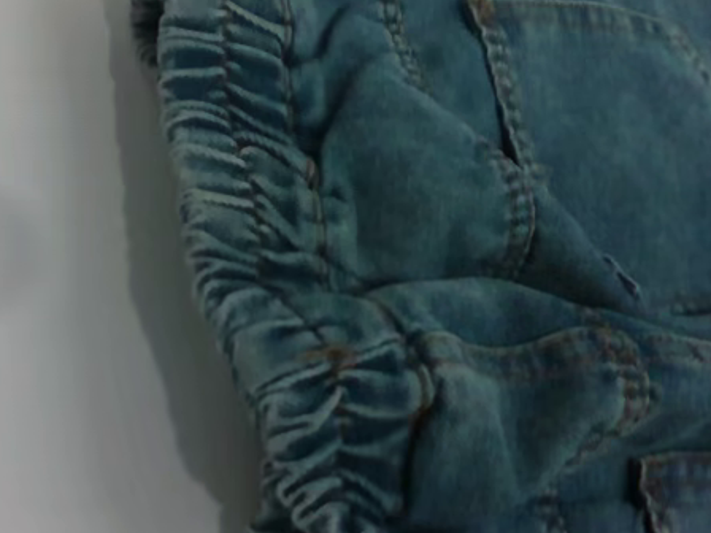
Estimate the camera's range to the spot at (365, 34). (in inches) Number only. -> 13
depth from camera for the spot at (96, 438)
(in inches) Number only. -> 10
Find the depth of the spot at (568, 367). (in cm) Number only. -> 27
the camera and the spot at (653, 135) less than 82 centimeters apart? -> yes
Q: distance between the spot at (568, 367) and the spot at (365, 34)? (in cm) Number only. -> 13
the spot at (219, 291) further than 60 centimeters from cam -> no
